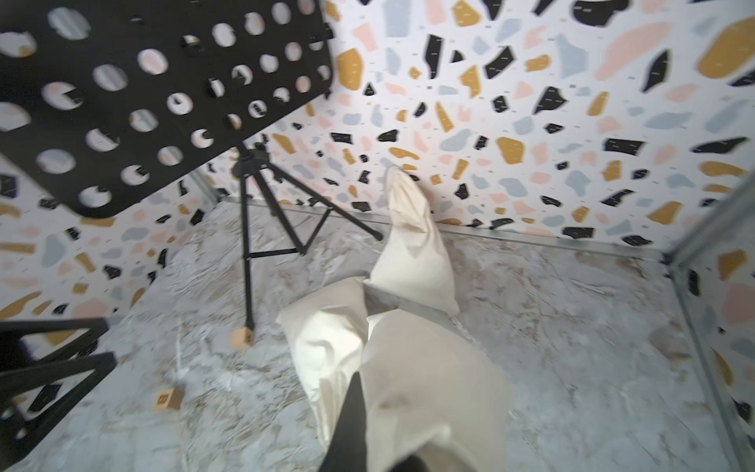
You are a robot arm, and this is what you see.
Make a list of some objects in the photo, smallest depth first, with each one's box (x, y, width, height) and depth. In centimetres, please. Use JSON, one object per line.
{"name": "black perforated metal stand", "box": [0, 0, 333, 218], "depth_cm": 29.8}
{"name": "white cloth bag", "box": [277, 277, 91, 171], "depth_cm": 42.5}
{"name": "black perforated metal stand", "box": [232, 143, 151, 187], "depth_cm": 43.8}
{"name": "white cloth bag", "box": [365, 166, 94, 149], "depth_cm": 48.0}
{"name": "small wooden cube", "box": [155, 388, 29, 22], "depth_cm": 48.1}
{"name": "small wooden cube", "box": [230, 327, 24, 22], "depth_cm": 52.2}

